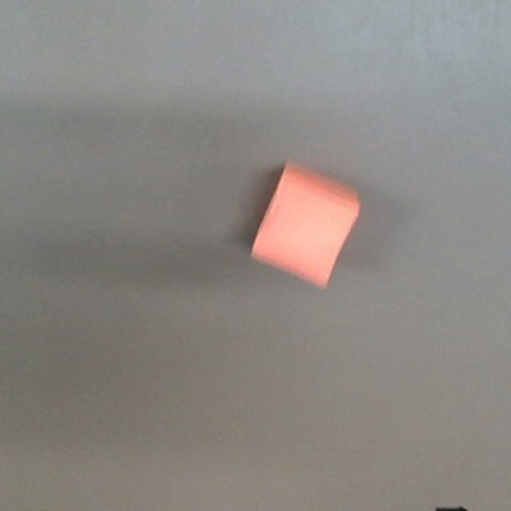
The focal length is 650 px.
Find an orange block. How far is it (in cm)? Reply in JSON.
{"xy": [306, 224], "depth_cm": 47.1}
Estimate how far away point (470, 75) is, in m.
0.48
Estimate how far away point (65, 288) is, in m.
0.55
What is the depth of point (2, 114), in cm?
50.3
